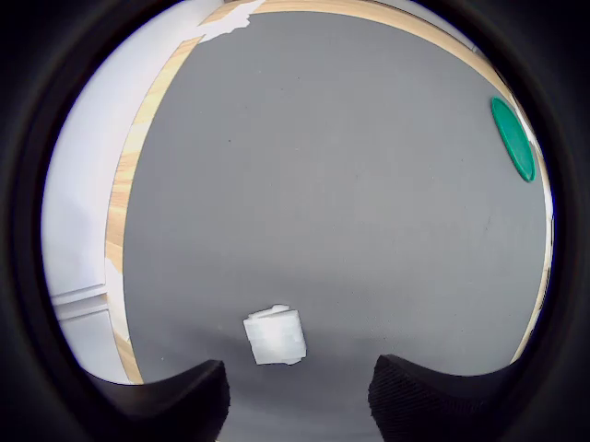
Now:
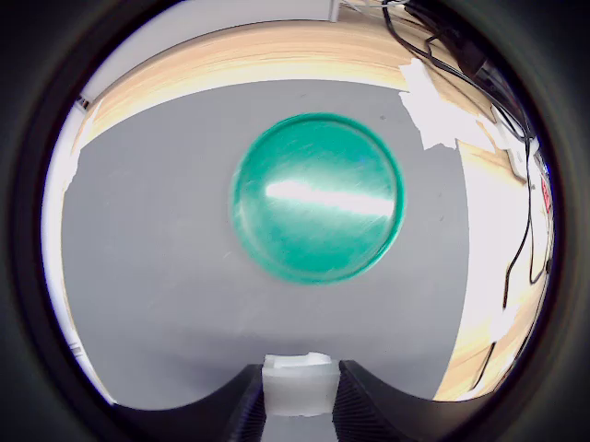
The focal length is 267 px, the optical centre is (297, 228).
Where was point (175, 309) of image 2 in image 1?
[481, 170]
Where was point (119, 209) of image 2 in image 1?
[404, 70]
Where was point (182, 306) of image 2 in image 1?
[485, 168]
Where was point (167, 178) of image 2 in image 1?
[452, 79]
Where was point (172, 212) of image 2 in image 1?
[465, 101]
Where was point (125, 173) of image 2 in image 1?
[401, 51]
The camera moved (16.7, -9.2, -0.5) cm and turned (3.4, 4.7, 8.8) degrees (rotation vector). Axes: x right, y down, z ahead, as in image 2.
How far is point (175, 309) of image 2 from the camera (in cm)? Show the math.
Same point in image 1: (481, 170)
Lens distortion: too large to triangulate
Depth by eye ≈ 12.7 cm
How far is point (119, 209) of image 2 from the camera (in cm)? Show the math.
Same point in image 1: (404, 70)
Lens distortion: too large to triangulate
Depth by eye ≈ 13.4 cm
